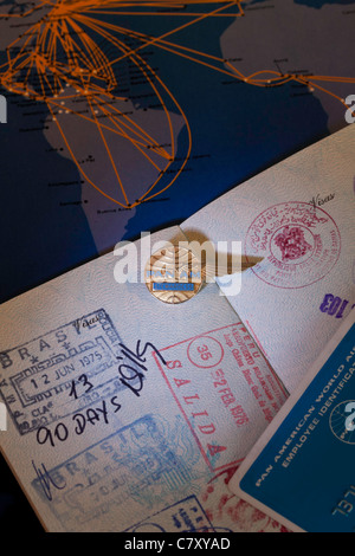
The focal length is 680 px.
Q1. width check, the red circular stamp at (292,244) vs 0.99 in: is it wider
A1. yes

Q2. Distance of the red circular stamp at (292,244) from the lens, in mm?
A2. Around 306 mm.

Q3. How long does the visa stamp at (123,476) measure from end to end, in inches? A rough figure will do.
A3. I make the visa stamp at (123,476) about 3 in.

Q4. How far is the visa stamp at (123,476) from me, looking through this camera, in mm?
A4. Close to 286 mm.

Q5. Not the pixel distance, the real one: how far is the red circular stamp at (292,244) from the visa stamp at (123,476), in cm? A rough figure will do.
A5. Looks like 12 cm.

